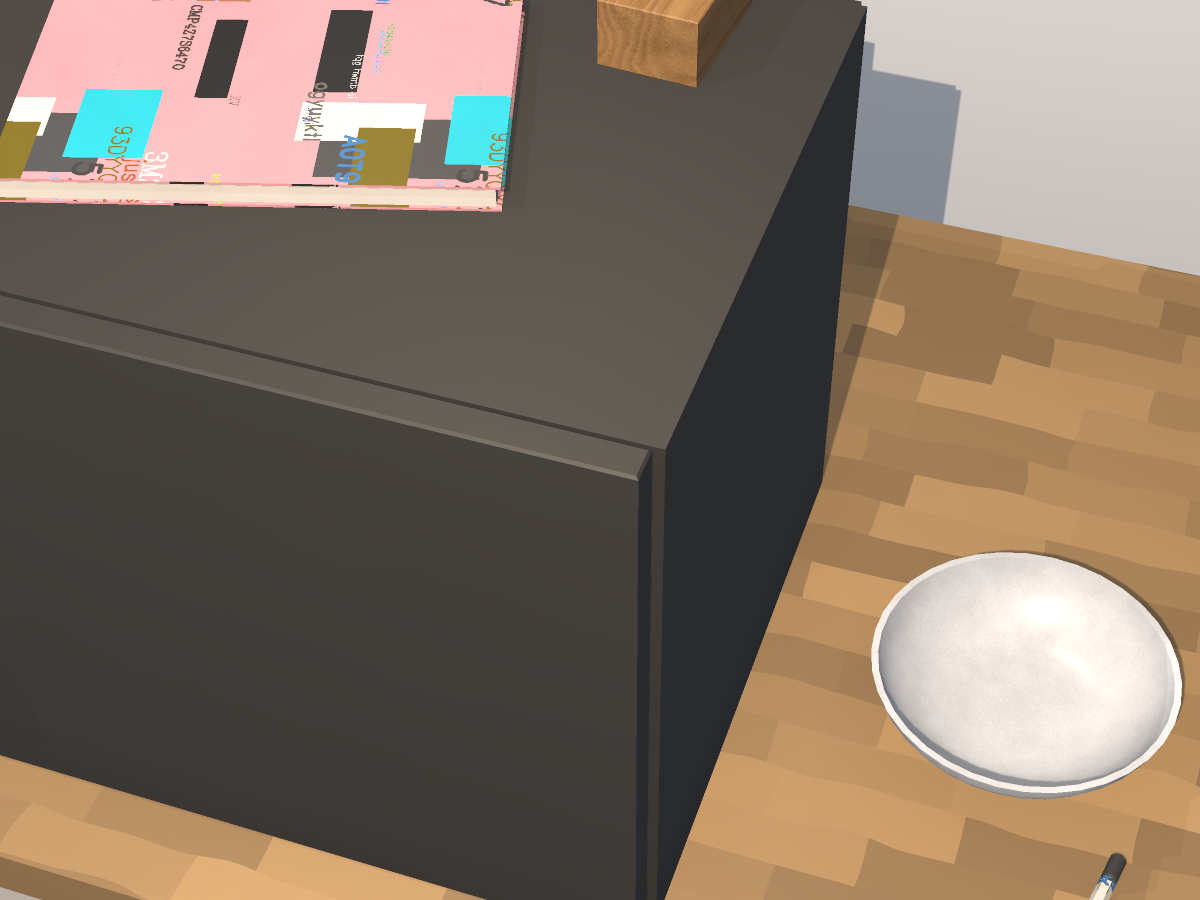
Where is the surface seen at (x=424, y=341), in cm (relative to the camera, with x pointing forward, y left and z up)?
(71.3, 5.9, 3.6)

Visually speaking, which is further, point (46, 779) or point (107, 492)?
point (46, 779)

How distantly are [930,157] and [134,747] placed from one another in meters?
0.865

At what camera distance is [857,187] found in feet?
5.226

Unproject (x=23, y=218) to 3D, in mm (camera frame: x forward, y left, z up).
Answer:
(760, 206, 83)

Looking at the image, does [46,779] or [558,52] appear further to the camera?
[46,779]

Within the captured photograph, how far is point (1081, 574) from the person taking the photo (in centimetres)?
95.8

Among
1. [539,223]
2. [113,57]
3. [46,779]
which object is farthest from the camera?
[46,779]

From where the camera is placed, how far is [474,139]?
0.773 m

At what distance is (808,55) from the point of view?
2.713 ft

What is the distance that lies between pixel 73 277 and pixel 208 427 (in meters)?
0.074

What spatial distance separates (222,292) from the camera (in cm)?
73.1

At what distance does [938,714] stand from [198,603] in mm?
337

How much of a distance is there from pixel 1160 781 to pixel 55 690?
1.541 ft

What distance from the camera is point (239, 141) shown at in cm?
77.3

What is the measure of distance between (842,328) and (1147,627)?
260mm

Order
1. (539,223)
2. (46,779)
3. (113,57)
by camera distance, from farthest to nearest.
(46,779), (113,57), (539,223)

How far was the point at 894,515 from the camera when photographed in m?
1.029

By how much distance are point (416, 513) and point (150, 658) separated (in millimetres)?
175

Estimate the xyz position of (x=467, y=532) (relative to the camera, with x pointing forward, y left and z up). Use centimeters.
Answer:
(71.4, 4.4, -2.8)

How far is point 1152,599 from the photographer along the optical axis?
0.990m

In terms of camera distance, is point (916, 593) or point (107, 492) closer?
point (107, 492)

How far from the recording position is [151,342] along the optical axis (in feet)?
2.341
